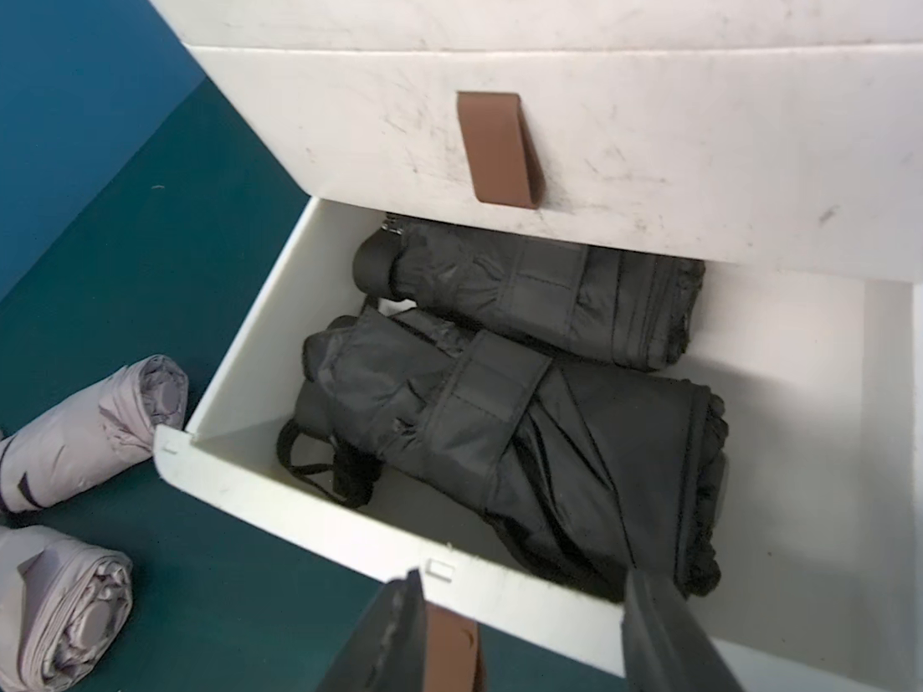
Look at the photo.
The estimated depth of the open drawer near (319, 520) from the camera is 183 mm.
The lateral offset of the open drawer near (319, 520) from the gripper fingertips is 64 mm to the left.
